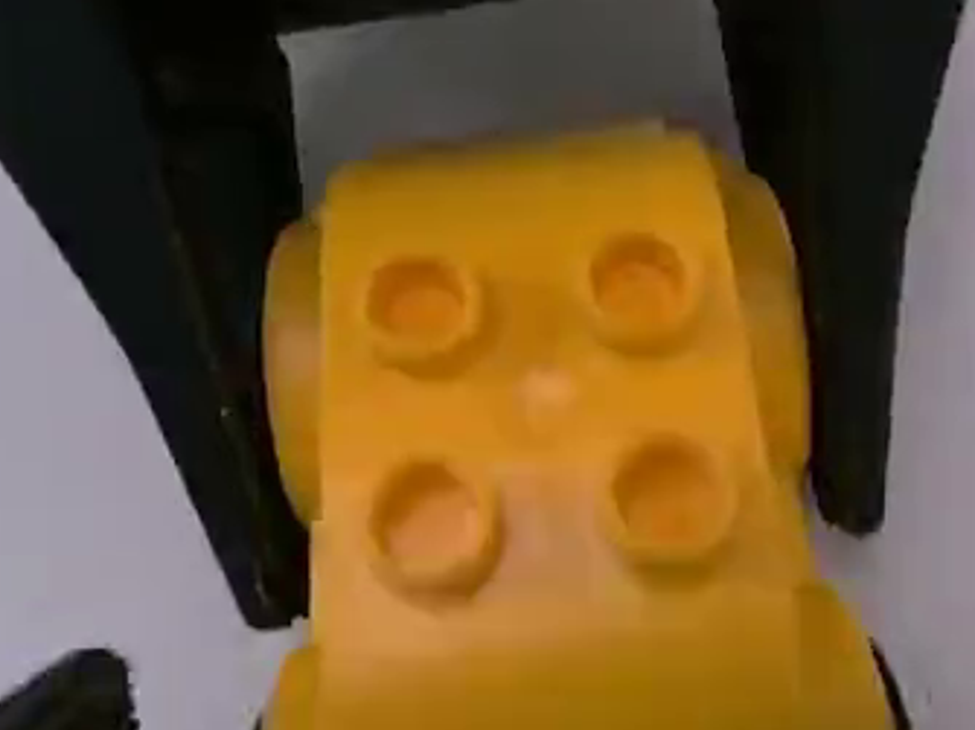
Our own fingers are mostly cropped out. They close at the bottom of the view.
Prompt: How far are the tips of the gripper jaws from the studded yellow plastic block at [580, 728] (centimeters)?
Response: ~1.2 cm.

